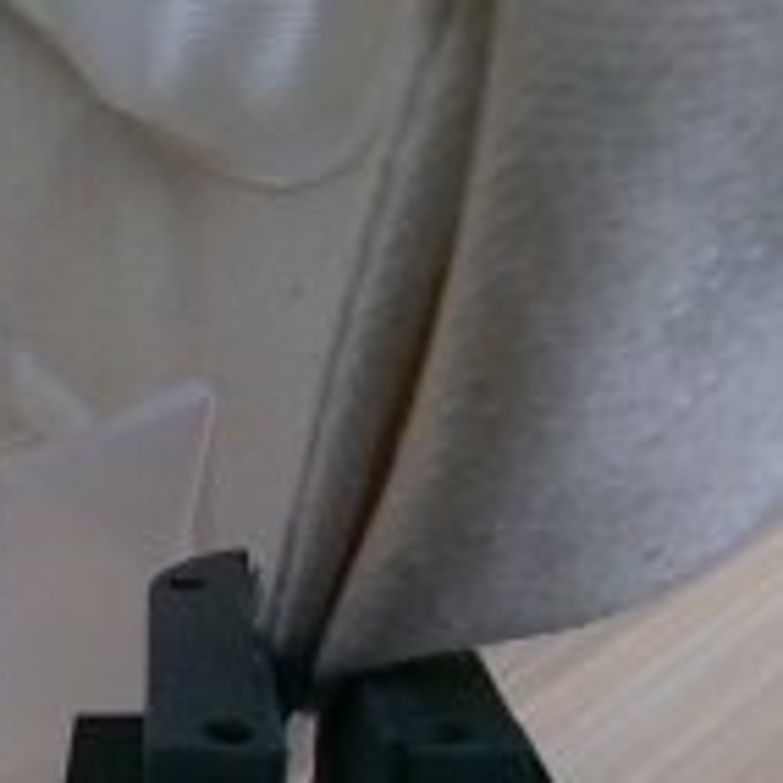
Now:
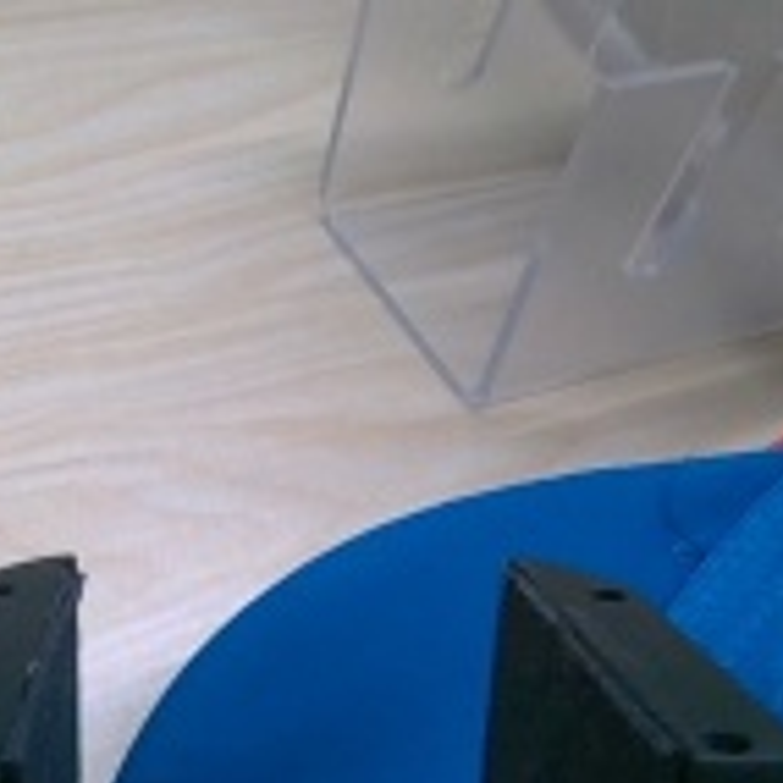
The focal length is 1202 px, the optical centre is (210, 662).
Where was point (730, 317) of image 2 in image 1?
hidden
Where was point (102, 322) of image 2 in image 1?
out of view
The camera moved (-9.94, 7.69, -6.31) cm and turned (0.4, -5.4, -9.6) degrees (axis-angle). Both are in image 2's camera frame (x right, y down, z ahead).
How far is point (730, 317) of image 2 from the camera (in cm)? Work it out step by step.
Same point in image 1: hidden, so can't triangulate
Depth ≈ 24.8 cm
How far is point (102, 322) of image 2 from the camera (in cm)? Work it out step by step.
Same point in image 1: out of view, so can't triangulate
Depth ≈ 23.6 cm
